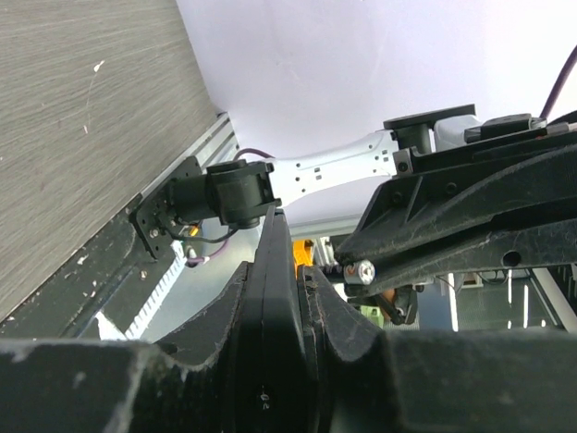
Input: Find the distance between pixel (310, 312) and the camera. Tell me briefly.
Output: The z-distance from the camera to pixel (310, 312) is 9.1 cm.
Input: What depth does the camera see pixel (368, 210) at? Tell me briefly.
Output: Pixel (368, 210) sits 20.8 cm from the camera.
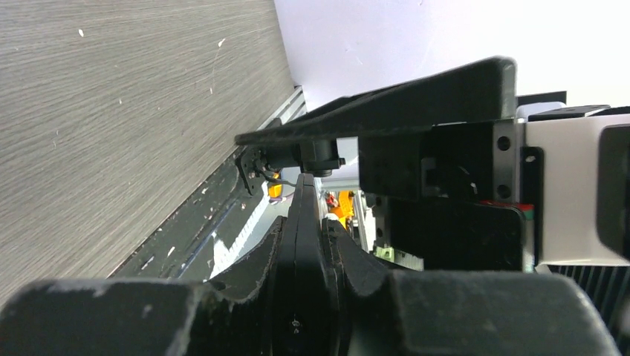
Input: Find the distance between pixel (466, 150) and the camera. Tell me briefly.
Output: The z-distance from the camera to pixel (466, 150) is 15.1 cm.
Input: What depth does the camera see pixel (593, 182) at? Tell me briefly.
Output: Pixel (593, 182) sits 12.2 cm from the camera.
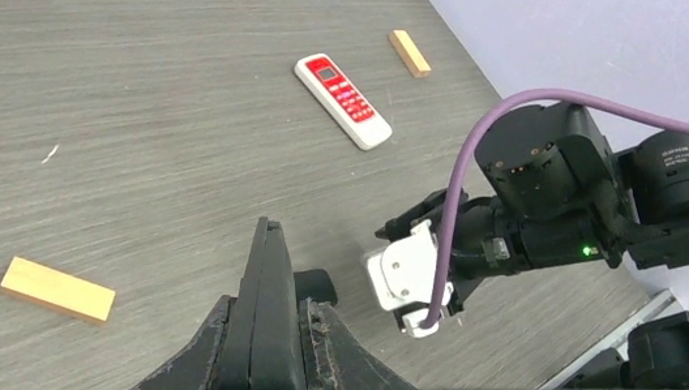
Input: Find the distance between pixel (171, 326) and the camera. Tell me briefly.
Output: The z-distance from the camera to pixel (171, 326) is 42.2 cm.
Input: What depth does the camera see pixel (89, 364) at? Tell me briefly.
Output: Pixel (89, 364) sits 37.4 cm from the camera.
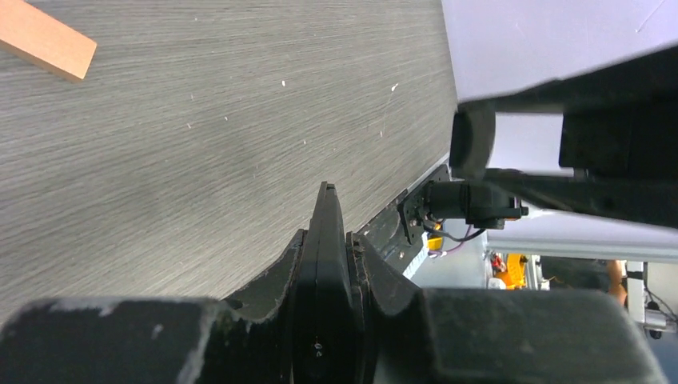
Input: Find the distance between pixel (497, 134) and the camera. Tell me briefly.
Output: The z-distance from the camera to pixel (497, 134) is 77.9 cm.
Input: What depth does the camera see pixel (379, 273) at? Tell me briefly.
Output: Pixel (379, 273) sits 9.3 cm from the camera.
